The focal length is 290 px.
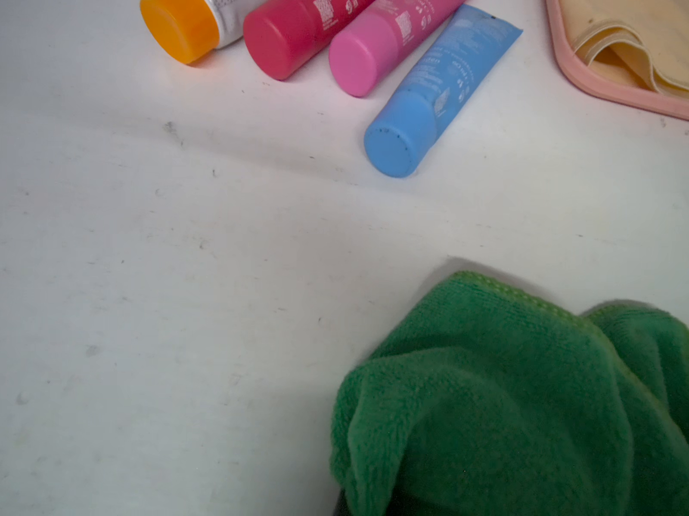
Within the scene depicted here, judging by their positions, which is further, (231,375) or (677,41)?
(677,41)

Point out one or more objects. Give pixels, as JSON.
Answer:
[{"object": "green cloth", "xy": [534, 402]}]

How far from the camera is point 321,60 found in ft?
0.522

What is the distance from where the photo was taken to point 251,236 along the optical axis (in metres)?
0.124

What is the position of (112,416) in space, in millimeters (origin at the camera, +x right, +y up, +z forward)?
(-76, -48, 101)

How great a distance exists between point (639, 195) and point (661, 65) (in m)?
0.101

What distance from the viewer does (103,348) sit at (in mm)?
107

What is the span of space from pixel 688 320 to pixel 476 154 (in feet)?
0.422

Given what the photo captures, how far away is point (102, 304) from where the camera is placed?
111 millimetres

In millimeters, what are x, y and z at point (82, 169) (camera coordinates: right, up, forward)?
(-107, 34, 127)

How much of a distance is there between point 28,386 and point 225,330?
60 mm

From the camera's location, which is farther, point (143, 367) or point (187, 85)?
point (187, 85)

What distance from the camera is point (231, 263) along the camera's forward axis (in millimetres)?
120

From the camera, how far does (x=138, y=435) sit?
0.328 feet

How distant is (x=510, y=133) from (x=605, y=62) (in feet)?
0.333

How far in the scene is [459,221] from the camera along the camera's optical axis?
13.5cm

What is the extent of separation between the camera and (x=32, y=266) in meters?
0.114

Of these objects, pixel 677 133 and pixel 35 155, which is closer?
pixel 35 155
